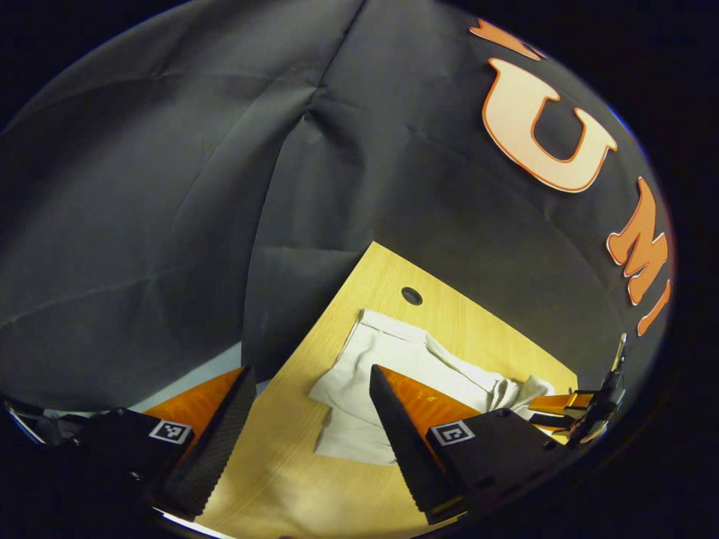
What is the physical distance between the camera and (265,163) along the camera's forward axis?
377 millimetres

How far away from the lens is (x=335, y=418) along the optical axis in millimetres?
216

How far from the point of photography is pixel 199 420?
6.4cm

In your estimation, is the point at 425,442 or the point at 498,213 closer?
the point at 425,442

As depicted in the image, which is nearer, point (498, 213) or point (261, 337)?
point (498, 213)

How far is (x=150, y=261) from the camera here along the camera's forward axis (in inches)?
10.77

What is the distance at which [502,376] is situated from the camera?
379mm

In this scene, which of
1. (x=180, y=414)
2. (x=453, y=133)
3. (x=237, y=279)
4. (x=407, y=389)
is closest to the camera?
(x=180, y=414)

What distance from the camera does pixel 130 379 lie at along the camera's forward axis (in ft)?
0.926

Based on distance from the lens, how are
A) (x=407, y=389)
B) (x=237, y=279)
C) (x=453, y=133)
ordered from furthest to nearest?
(x=237, y=279) → (x=453, y=133) → (x=407, y=389)

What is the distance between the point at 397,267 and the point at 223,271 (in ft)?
1.217

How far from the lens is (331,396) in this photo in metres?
0.240

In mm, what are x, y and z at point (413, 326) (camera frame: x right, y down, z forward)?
(92, 105, 377)

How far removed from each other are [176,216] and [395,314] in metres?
0.404

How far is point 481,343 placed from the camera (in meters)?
0.435

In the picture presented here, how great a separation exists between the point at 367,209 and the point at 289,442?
0.475 meters

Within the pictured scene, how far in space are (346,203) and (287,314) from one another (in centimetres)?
33.5

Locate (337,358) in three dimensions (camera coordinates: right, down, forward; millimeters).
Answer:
(-25, 131, 289)

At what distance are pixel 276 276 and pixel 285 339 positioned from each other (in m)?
0.221

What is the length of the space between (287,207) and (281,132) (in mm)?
175

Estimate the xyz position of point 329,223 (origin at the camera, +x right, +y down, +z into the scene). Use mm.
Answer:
(-60, -110, 491)

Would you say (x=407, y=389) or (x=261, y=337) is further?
(x=261, y=337)

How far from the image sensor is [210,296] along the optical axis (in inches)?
16.76
